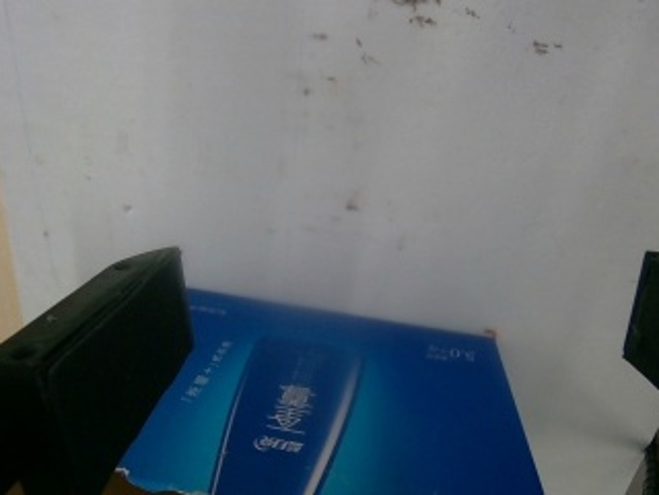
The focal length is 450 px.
What distance separates the point at (54,21) from the camera?
27.8 cm
Measure the straight-line distance from the point at (58,205) to the point at (204,242).
10.5 cm
What depth does the camera see the point at (58,205) at?
32.4 cm
Which is nearer in depth, the point at (163,151) or the point at (594,122)?
the point at (594,122)
how far away is the point at (204,242) from the camera in this shot
31.9 cm
Estimate the distance between the camera and the point at (301,174).
29.1 cm
